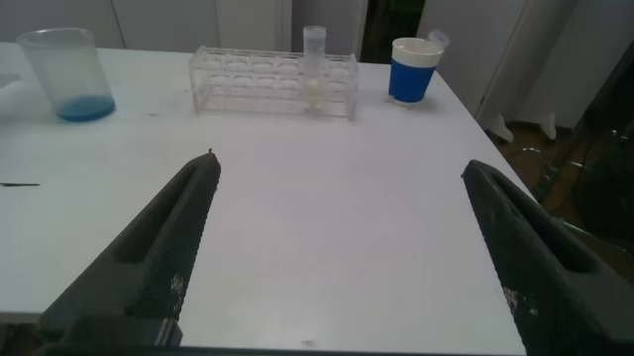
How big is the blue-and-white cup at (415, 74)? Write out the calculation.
Physical span ~ 10.1 cm
Edges: (413, 102), (418, 38)
Span in the image = sqrt((418 - 413)**2 + (102 - 38)**2) = 64 px
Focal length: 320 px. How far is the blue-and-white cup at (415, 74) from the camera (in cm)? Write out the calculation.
Depth = focal length * physical span / span in the image = 320 * 10.1 / 64 = 50.5 cm
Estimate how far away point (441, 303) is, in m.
0.268
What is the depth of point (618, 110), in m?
1.366
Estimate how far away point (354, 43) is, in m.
1.191
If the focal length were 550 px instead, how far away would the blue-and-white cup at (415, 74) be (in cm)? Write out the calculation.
Depth = focal length * physical span / span in the image = 550 * 10.1 / 64 = 86.8 cm
